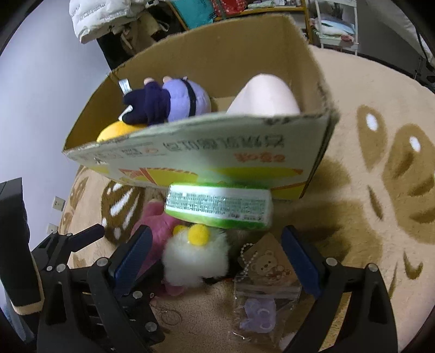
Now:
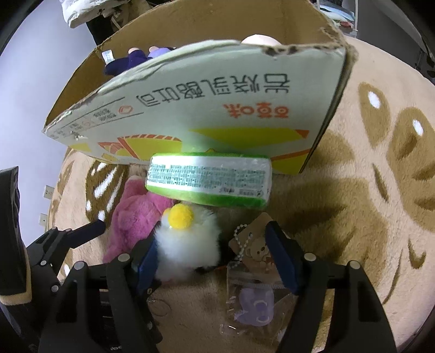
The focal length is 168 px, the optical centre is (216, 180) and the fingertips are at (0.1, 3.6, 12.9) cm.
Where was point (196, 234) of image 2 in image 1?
[209, 249]
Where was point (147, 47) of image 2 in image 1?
[161, 76]
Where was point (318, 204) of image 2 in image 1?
[316, 225]
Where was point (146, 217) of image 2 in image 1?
[157, 233]
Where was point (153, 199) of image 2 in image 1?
[166, 218]
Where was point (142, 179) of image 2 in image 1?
[160, 203]
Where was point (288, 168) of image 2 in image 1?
[288, 195]
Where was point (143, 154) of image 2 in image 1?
[161, 181]
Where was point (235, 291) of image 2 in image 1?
[241, 301]
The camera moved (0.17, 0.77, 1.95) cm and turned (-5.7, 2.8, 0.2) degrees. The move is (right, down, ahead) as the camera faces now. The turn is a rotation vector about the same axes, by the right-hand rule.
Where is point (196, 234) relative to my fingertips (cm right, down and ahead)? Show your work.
In image 1: (209, 249)
Lens distortion: small
Corrected for the turn = (209, 249) rotated by (5.7, -2.8, -0.2) degrees = (201, 230)
Disparity in x = 201 - 196 = 5 px, too small to triangulate
Depth ≈ 9.3 cm
Right of the camera = (x - centre x) · depth / focal length = (196 - 216) · 9.3 / 168 = -1.1 cm
Down from the camera = (y - centre y) · depth / focal length = (234 - 180) · 9.3 / 168 = 3.0 cm
From the fingertips = (right, down, depth) - fingertips = (-1.1, 3.0, 9.3) - (0.1, 3.6, 12.9) = (-1.2, -0.6, -3.6) cm
Would closing now pinch that exact spot? maybe
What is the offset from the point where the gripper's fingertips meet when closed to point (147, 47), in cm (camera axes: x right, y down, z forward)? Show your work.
In image 1: (161, 76)
Lens distortion: too large to triangulate
Depth ≈ 14.7 cm
Right of the camera ≈ -8.6 cm
Down from the camera ≈ -16.7 cm
From the fingertips = (right, down, depth) - fingertips = (-8.6, -16.7, 14.7) - (0.1, 3.6, 12.9) = (-8.7, -20.3, 1.8) cm
Would closing now pinch that exact spot? no
